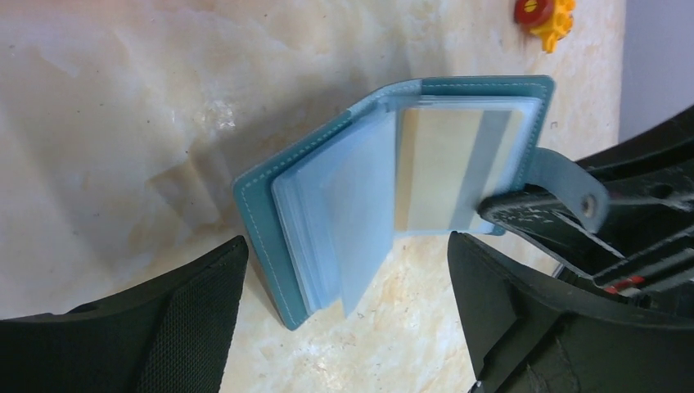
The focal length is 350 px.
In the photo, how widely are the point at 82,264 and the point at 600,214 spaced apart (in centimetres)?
20.3

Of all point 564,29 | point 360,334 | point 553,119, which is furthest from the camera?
point 553,119

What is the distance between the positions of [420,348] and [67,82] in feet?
0.881

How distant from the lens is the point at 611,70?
504mm

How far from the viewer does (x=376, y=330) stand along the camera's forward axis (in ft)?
0.776

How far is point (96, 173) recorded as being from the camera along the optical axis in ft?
0.399

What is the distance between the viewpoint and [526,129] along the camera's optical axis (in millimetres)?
164

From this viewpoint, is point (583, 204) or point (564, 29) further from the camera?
point (564, 29)

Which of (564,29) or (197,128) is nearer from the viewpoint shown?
(197,128)

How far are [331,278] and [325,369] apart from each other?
81 millimetres

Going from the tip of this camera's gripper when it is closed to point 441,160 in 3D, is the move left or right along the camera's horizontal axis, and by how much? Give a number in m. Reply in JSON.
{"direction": "right", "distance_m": 0.044}

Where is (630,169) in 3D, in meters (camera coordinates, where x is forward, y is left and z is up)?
(0.182, -0.144, 0.014)

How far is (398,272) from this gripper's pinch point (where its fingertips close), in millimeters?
104

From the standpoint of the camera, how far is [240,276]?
0.128m

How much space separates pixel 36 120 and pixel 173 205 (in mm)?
50

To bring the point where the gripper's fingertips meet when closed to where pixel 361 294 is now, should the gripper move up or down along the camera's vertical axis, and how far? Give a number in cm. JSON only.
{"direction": "down", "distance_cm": 3.6}

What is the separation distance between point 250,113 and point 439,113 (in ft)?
0.274

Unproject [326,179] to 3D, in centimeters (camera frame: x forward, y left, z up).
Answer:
(13.3, 1.0, 0.6)

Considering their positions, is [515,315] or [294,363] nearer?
[515,315]

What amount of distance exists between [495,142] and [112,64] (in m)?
0.160

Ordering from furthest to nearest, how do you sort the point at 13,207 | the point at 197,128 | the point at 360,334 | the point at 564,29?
1. the point at 564,29
2. the point at 360,334
3. the point at 197,128
4. the point at 13,207

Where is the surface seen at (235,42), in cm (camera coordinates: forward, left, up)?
(14.7, 4.9, 6.4)

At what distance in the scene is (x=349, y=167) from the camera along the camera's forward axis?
5.60 inches

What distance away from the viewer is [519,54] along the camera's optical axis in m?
0.312

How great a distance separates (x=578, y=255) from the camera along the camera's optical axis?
0.678ft

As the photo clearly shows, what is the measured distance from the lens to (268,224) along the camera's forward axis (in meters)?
0.129

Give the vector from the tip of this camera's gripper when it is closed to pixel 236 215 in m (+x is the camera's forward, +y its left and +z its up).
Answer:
(0.009, 0.052, 0.011)
